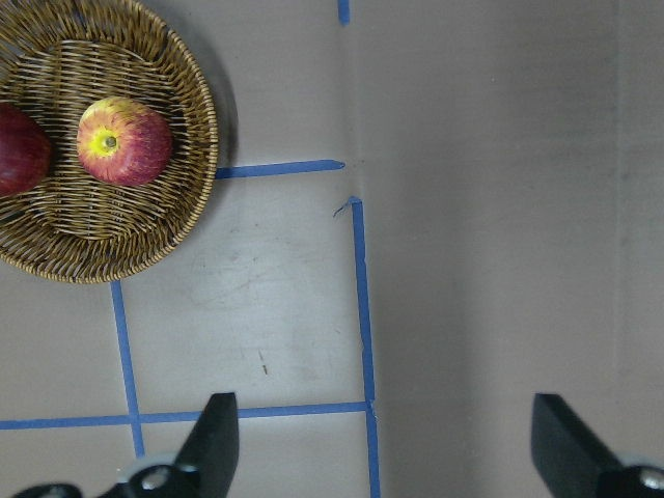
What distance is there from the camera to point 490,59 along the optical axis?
42.3 cm

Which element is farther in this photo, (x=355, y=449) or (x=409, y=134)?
(x=355, y=449)

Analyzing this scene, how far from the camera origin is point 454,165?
0.44 meters

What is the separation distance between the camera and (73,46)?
0.42 metres

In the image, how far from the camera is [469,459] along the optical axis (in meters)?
0.47

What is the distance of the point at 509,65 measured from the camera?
42.4cm

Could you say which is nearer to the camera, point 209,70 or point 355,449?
point 209,70

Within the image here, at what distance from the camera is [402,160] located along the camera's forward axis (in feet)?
1.43

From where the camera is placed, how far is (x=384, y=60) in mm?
425

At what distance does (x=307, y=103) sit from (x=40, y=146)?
232mm

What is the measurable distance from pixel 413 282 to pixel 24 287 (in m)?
0.37

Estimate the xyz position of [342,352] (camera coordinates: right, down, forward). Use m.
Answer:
(0.006, 0.100, 0.461)

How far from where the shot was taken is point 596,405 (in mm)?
462

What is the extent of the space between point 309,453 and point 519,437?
0.21m

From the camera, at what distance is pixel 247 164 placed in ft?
1.44

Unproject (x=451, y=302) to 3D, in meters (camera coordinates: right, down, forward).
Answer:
(0.109, 0.051, 0.452)

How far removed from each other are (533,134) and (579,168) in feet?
0.17

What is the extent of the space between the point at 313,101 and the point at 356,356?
241mm

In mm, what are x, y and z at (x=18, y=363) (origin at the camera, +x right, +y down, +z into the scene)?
(-312, 113, 468)

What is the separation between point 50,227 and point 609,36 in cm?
53.3
